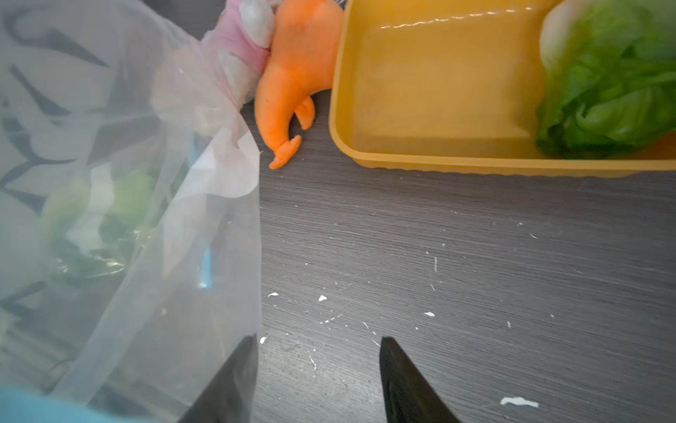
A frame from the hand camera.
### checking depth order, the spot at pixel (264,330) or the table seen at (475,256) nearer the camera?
The table seen at (475,256)

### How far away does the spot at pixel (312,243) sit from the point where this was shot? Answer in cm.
Roughly 34.2 cm

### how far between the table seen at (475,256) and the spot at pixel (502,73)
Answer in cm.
Roughly 22.2 cm

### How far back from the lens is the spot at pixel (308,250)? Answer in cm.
Roughly 34.3 cm

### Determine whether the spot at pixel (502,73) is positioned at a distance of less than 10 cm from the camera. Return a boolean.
False

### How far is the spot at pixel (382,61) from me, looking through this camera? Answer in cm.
Roughly 35.5 cm

